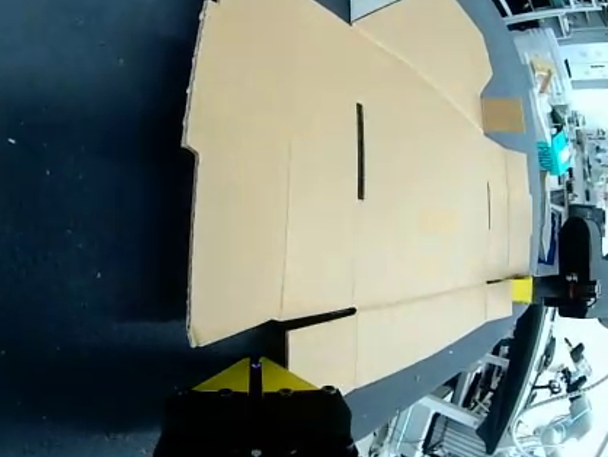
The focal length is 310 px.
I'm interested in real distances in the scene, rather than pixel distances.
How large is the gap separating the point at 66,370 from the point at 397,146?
165 mm

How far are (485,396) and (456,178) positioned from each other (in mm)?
3645

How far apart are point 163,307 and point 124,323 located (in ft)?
0.042

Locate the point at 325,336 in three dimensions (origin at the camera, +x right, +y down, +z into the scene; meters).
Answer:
(0.009, 0.041, 0.113)

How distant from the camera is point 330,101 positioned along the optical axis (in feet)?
0.380

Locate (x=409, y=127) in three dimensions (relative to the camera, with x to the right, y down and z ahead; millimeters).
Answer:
(59, -56, 157)

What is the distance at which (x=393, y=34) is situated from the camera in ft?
0.504

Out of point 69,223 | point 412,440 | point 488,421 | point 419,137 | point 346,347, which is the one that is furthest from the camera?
point 412,440

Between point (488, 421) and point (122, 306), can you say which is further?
point (488, 421)

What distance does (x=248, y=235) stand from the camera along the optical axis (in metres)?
0.090

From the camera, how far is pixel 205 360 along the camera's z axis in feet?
0.290

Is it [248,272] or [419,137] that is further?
[419,137]

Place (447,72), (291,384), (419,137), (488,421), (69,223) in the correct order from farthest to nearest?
(488,421)
(447,72)
(419,137)
(291,384)
(69,223)

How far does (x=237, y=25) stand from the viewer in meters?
0.084

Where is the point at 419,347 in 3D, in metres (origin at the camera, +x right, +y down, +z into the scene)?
(0.071, 0.068, 0.164)

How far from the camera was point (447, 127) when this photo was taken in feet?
0.629

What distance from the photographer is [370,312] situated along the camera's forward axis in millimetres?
131

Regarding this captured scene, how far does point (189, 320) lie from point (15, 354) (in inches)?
2.16

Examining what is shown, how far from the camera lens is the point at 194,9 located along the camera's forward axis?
0.267 ft

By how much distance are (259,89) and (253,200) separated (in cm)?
3.7

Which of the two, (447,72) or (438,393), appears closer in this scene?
(447,72)

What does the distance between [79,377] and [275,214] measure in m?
0.080

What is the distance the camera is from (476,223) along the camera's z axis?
0.225m
